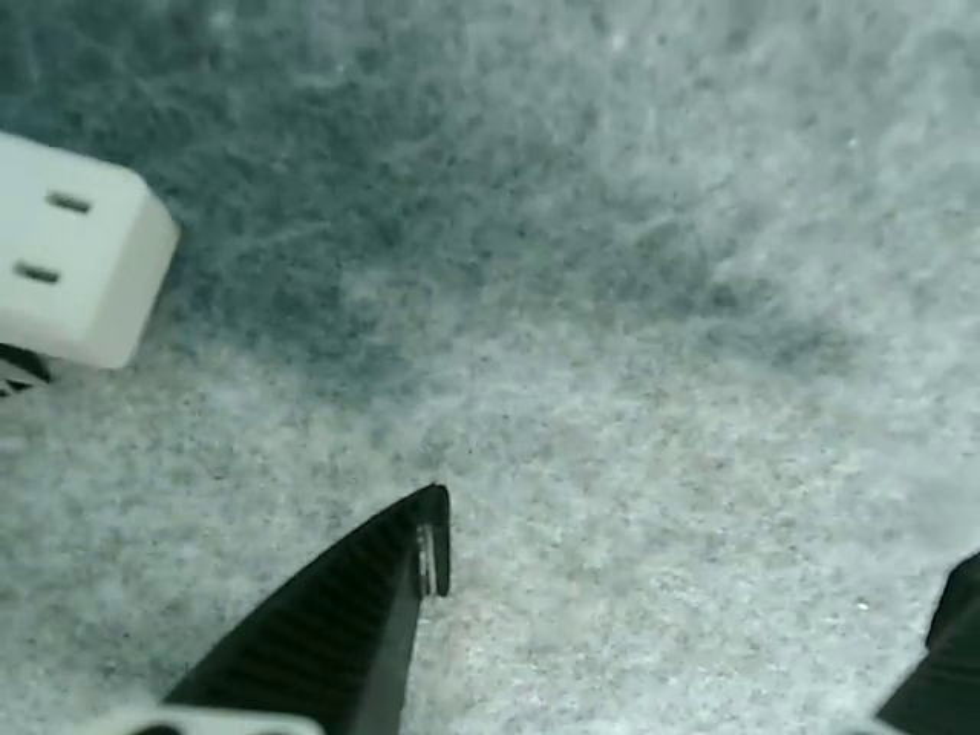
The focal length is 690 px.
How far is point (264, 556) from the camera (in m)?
0.15
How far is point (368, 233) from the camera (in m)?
0.12
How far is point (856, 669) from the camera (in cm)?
16.0
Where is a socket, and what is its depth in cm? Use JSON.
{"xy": [69, 268], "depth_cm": 10.0}
